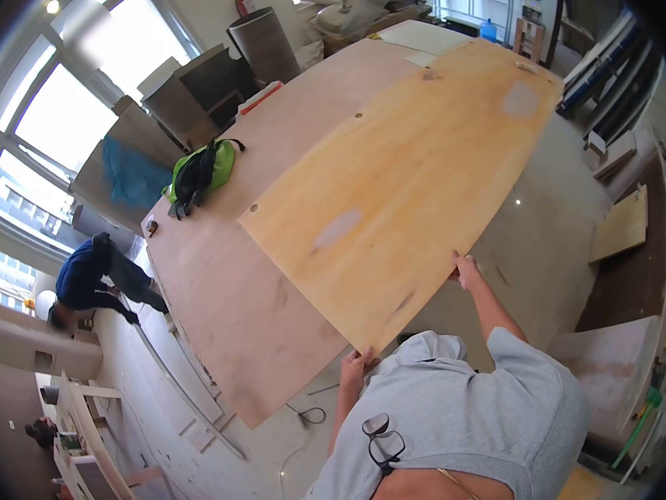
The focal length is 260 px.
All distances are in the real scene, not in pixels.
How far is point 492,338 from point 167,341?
211.7cm

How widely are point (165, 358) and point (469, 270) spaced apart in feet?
6.820

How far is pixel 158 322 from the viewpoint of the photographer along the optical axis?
68.47 inches

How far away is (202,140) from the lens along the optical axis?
1.479 metres

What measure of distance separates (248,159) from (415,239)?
80.6 cm

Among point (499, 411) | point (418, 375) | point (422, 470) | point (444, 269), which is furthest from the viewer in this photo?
point (444, 269)

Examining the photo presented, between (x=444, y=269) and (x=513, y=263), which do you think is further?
(x=513, y=263)

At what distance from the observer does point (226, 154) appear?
3.408 feet

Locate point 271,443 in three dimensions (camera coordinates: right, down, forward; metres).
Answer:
(-0.406, 1.255, 1.274)

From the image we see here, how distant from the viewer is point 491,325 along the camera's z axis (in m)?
0.436

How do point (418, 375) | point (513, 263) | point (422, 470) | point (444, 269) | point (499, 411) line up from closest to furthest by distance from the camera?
point (422, 470)
point (499, 411)
point (418, 375)
point (444, 269)
point (513, 263)

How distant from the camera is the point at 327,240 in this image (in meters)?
0.809

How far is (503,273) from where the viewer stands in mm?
1368

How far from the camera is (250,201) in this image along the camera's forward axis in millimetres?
948

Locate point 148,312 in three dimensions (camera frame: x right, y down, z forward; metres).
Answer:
(-1.658, 0.539, 1.803)

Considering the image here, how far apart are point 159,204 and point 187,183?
30.2 centimetres

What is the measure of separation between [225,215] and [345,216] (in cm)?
49.2

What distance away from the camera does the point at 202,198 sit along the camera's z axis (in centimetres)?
98.5

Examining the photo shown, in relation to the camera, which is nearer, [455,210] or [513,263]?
[455,210]

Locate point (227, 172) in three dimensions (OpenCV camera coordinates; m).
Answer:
(-0.459, -0.340, 1.010)

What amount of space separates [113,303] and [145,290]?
4.254ft

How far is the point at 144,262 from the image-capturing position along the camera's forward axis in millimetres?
2272
